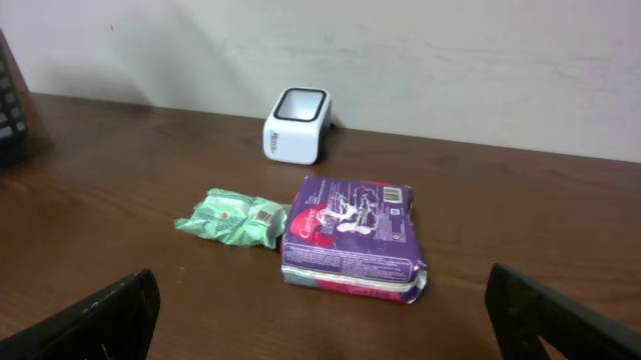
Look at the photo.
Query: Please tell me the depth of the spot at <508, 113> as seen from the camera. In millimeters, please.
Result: 521 mm.
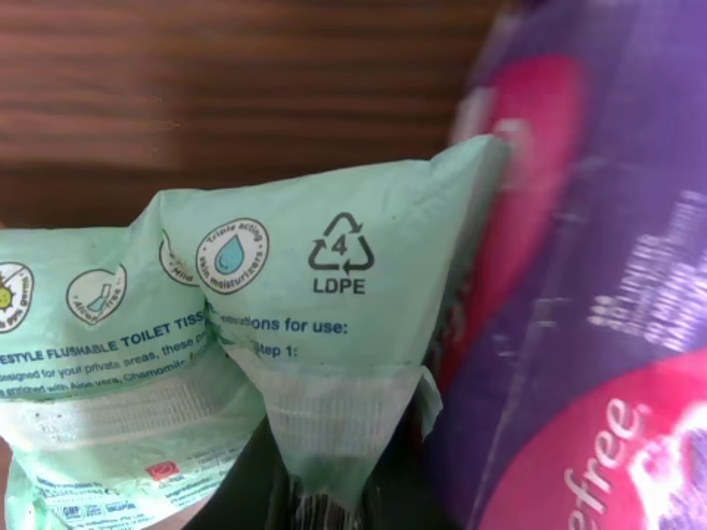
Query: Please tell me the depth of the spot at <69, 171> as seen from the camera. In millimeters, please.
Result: 107 mm.
